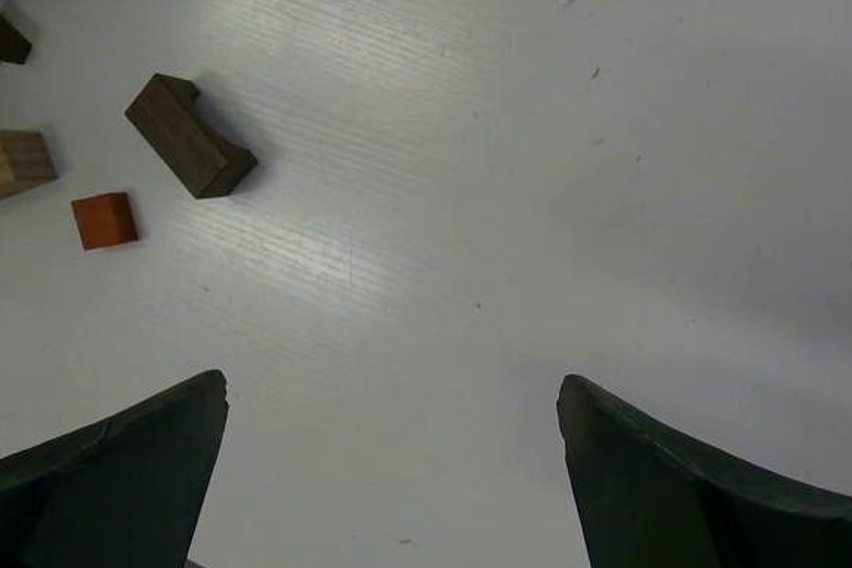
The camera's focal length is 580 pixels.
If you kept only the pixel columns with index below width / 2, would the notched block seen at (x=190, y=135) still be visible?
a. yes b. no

a

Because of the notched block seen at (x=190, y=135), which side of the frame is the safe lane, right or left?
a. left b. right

b

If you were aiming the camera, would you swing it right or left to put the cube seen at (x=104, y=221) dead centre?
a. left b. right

a

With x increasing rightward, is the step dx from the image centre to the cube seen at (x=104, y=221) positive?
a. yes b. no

b

